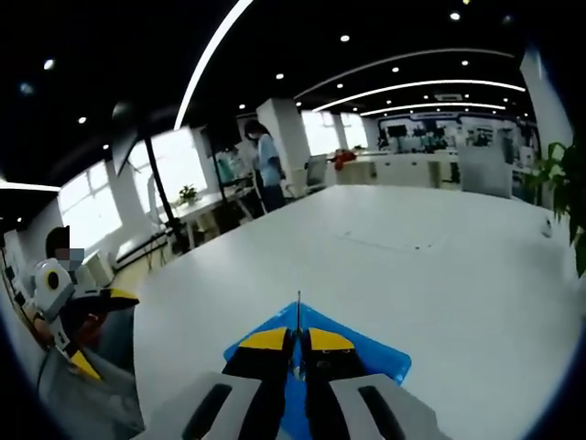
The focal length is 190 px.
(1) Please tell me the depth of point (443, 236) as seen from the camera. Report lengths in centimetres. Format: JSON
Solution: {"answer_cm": 37.1}
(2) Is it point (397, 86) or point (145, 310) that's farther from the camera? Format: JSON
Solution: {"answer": "point (397, 86)"}
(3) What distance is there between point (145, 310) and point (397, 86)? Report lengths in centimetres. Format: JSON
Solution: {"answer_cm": 539.7}
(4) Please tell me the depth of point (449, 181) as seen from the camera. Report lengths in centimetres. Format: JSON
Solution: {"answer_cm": 309.5}
